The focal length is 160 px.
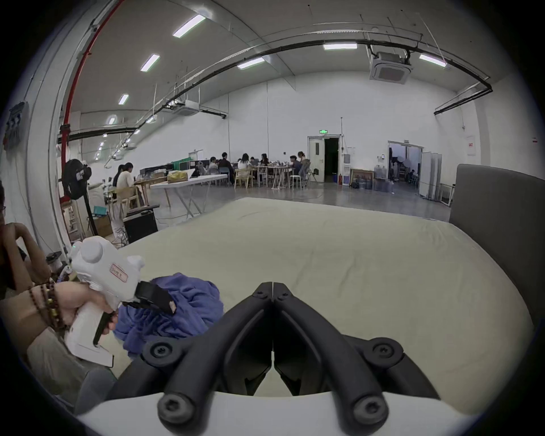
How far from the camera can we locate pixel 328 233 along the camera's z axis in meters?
0.77

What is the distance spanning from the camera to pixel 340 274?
46.5cm

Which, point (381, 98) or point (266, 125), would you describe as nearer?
point (381, 98)

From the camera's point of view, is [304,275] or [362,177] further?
[362,177]

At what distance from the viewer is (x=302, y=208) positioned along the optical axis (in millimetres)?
1193

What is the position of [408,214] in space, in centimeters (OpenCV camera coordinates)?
(300.8, -8.5, 275.5)

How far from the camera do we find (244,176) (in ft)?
17.73

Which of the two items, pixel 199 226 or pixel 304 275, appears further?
pixel 199 226

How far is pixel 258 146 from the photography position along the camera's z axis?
25.236ft

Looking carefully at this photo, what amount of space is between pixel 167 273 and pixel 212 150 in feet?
32.99

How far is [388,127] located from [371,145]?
1.20 meters

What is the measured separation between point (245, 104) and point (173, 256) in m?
9.11

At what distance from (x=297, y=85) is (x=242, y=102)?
314.3cm

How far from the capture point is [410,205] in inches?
139.01

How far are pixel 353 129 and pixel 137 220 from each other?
7.54 m

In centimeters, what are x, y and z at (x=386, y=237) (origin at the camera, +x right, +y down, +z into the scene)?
(57.7, 9.7, 68.2)

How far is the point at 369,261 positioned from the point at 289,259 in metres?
0.30

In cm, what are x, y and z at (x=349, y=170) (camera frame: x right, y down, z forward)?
(323.8, -200.5, 609.4)

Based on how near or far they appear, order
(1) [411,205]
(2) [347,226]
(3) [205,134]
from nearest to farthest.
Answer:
(2) [347,226], (1) [411,205], (3) [205,134]

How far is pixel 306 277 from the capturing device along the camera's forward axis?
465 millimetres

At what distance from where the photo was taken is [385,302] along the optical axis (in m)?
0.33

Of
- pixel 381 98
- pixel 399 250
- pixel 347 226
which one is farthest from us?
pixel 381 98

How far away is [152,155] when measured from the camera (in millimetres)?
9024
